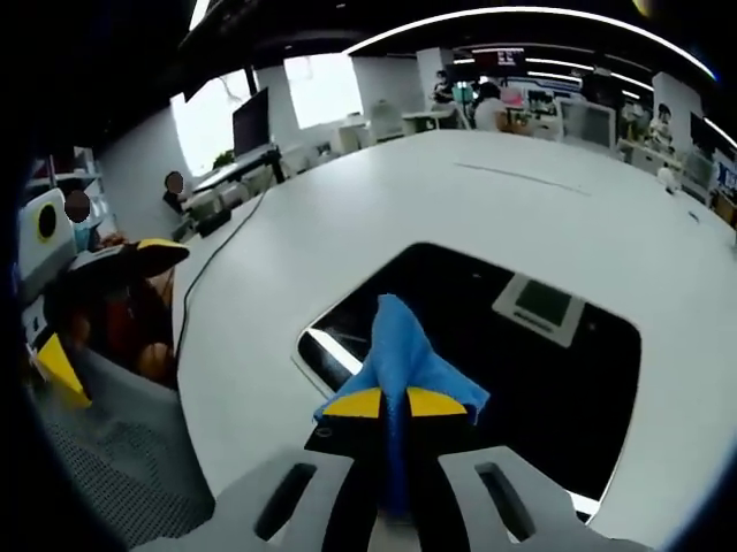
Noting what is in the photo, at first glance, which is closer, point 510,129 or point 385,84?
point 510,129

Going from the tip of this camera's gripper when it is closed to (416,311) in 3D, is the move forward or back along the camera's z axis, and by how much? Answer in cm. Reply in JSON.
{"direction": "forward", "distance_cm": 4.6}

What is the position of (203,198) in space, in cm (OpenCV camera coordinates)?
(-150.1, -69.4, 152.6)

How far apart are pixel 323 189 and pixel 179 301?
1.182ft

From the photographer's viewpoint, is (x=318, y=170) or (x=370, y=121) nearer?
(x=318, y=170)

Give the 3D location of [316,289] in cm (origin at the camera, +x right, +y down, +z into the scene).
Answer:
(-6.4, 0.7, 22.3)

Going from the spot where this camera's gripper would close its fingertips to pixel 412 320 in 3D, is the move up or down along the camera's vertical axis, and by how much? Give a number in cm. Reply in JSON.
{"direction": "up", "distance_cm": 3.3}

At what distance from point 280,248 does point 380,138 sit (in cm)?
342.2

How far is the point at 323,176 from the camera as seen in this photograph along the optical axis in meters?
0.584

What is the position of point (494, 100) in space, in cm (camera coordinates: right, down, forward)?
(102.3, -167.5, 161.1)

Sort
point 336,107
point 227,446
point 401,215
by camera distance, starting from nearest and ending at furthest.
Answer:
point 227,446, point 401,215, point 336,107

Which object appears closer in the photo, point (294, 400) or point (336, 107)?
point (294, 400)

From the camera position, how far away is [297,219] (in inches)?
14.74

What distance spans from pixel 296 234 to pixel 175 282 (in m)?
0.266

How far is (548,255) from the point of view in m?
0.195

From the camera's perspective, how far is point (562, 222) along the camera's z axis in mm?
235

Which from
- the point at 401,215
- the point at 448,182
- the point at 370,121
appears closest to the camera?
the point at 401,215

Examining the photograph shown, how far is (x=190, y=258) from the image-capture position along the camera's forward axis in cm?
39.0

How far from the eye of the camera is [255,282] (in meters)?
0.256

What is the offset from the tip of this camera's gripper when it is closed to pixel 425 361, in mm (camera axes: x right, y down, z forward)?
(11, -12, -3)

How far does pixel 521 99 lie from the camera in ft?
5.862

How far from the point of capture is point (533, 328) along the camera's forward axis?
0.454ft

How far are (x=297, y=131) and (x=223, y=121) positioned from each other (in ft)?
5.149

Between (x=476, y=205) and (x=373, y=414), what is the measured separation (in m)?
0.292

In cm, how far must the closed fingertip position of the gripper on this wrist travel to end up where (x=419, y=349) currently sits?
2.0

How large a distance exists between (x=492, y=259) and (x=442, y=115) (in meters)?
3.935

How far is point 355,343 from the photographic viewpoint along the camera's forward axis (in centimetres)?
16.1
